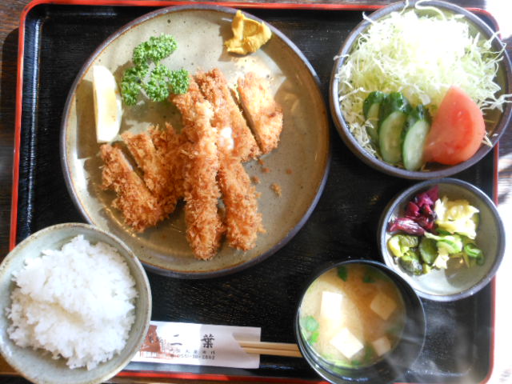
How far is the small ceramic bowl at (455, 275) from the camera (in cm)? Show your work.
Edge pixels: (377, 239), (505, 239)
True size: about 12.3 cm
Size in pixels = 505 - 377 = 128 px
Focal length: about 410 px
Distance from the camera = focal length * true size / size in pixels = 410 * 12.3 / 128 = 39.4 cm
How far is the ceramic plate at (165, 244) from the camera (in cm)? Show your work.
Edge pixels: (191, 5), (191, 278)
True size: about 26.8 cm
Size in pixels = 278 - 5 = 273 px
Distance from the camera = focal length * true size / size in pixels = 410 * 26.8 / 273 = 40.2 cm
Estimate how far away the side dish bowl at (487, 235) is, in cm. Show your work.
Edge pixels: (378, 239), (505, 239)
True size: about 12.2 cm
Size in pixels = 505 - 378 = 127 px
Distance from the camera = focal length * true size / size in pixels = 410 * 12.2 / 127 = 39.4 cm
